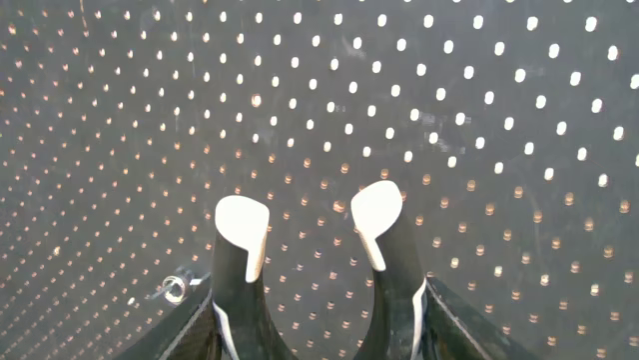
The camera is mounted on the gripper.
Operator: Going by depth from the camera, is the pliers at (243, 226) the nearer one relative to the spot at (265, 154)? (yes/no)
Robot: Yes
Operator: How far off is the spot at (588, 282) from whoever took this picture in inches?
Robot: 7.4 in
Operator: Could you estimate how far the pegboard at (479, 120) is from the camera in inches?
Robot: 7.3 in
